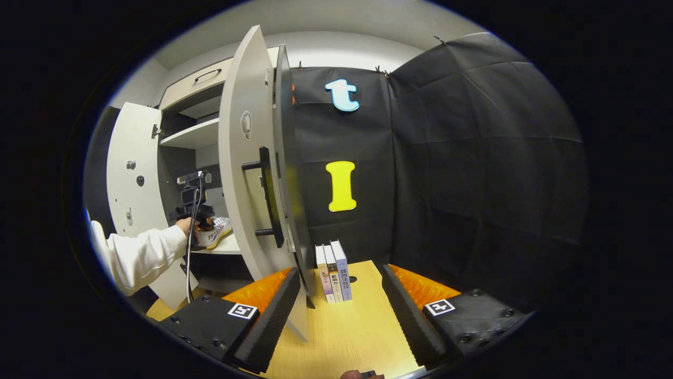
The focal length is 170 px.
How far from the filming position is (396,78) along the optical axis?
894mm

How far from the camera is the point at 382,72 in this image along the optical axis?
0.981m

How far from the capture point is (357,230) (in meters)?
1.053

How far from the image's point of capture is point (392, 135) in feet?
3.382

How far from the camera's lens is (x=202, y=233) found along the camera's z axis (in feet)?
1.445

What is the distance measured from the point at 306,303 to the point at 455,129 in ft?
3.412

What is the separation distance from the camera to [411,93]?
0.803 metres

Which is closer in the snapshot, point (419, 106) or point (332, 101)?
point (419, 106)

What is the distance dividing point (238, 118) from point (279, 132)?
0.218m

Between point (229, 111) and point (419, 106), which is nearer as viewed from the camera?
point (229, 111)

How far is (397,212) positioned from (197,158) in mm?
1216

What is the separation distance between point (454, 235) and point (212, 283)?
1.115 metres

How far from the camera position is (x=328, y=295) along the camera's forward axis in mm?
544

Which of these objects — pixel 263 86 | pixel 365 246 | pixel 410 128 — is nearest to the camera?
pixel 263 86

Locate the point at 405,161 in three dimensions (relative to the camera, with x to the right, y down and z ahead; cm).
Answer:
(41.4, -19.1, 96.4)

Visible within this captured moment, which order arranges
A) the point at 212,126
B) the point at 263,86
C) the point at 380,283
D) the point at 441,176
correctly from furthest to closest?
the point at 441,176
the point at 380,283
the point at 212,126
the point at 263,86

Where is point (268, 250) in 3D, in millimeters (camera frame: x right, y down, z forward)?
(-111, 111, 246)

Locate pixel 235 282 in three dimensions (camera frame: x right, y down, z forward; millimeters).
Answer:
(-400, 412, 492)

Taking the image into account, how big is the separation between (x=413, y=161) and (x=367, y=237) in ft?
2.030

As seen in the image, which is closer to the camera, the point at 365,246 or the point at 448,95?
the point at 448,95

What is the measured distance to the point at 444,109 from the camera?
0.615 m

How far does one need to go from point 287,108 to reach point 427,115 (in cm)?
69.8

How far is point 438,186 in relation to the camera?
0.749 meters
